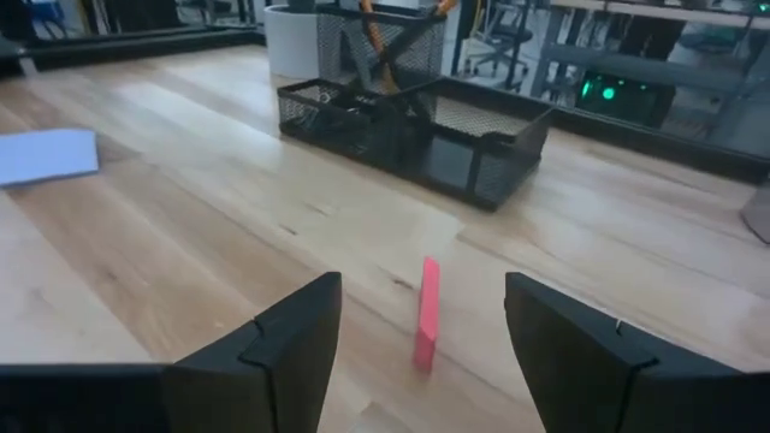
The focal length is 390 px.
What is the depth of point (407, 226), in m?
0.241
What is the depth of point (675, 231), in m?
0.260
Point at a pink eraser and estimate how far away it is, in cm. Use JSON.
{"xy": [426, 337], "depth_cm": 15.0}
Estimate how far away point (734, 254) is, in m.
0.242
